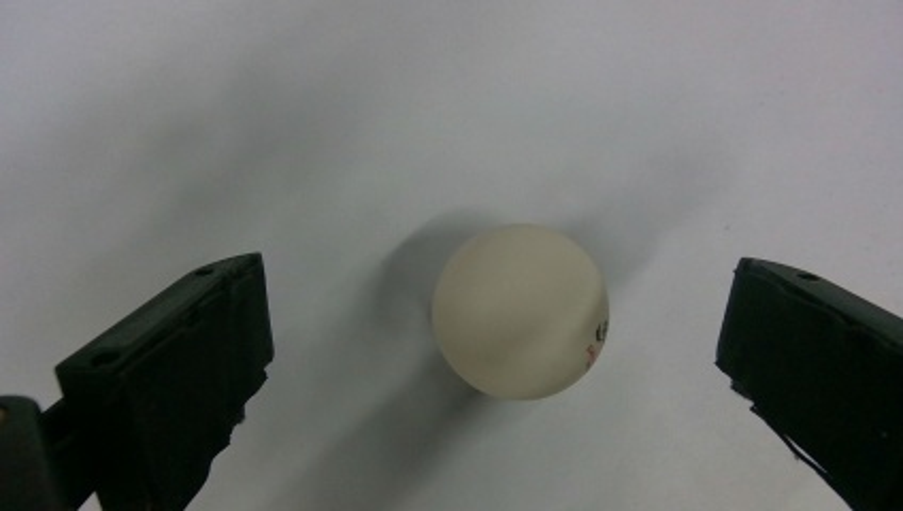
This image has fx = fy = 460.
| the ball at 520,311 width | 0.04 m. |
